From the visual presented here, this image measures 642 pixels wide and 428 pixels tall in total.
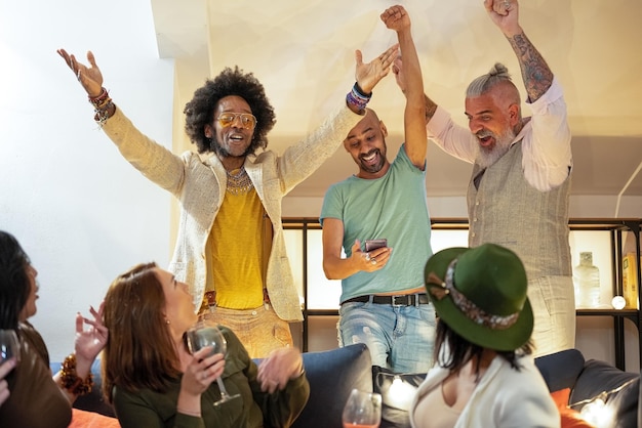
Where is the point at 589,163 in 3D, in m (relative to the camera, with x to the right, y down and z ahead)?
(1.61, -0.30, 5.02)

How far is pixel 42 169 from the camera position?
3.89 meters

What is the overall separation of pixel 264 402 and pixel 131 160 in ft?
3.90

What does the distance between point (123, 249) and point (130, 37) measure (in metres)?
1.02

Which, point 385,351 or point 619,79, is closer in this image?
point 385,351

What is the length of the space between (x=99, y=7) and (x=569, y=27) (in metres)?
2.25

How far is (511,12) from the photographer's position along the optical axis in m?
3.25

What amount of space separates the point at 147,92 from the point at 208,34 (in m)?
0.41

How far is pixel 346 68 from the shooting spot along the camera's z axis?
434cm

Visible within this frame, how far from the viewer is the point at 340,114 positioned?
333 cm

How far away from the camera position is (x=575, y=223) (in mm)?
5219

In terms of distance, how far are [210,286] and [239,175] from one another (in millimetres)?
476

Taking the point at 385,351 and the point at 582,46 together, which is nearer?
the point at 385,351

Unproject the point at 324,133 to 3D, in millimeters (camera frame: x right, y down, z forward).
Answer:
(15, -326, 3391)

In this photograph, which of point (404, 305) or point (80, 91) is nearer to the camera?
point (404, 305)

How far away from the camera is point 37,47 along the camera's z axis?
3967 mm

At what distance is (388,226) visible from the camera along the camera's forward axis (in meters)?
3.38

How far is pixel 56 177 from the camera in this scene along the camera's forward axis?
390 centimetres

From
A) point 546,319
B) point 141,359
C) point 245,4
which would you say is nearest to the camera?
point 141,359

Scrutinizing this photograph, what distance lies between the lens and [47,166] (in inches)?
153

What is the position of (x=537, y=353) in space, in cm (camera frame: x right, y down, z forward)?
(83, 53, 319)

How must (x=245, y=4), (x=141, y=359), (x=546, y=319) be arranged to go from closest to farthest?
(x=141, y=359)
(x=546, y=319)
(x=245, y=4)

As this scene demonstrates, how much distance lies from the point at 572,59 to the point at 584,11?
1.09 ft
